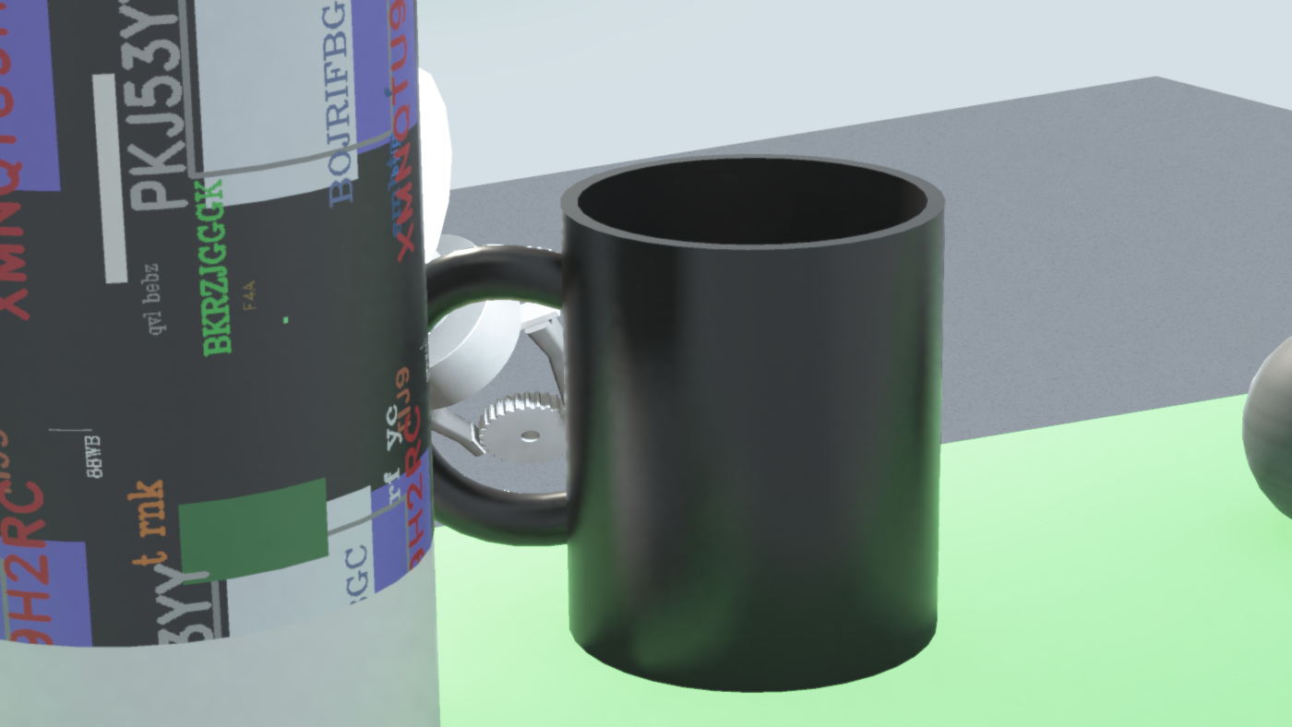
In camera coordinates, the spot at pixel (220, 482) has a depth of 44.2 cm.
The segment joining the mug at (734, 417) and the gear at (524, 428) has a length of 113.1 cm.
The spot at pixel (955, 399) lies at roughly 496.1 cm from the camera.
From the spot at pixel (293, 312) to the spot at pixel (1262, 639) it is 20.0 cm.
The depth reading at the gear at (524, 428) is 164.1 cm.
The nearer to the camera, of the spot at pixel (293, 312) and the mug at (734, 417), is the spot at pixel (293, 312).
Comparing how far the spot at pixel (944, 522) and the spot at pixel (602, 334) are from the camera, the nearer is the spot at pixel (602, 334).
